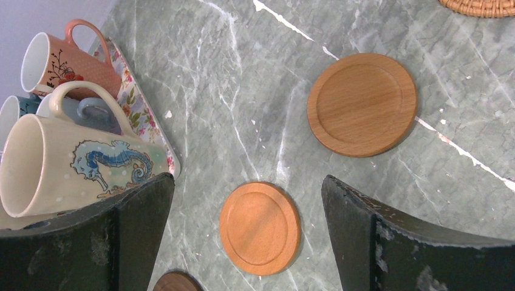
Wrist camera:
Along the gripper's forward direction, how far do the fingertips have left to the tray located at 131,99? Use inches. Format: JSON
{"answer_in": 8.8}
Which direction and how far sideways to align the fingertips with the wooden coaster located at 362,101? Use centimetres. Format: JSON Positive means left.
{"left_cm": -9.5}
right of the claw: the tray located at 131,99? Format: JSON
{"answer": false}
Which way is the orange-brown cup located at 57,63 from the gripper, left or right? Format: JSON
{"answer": "left"}
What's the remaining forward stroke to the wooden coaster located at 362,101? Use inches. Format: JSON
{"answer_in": 3.6}
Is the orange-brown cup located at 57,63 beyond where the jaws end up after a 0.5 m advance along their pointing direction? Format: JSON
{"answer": false}
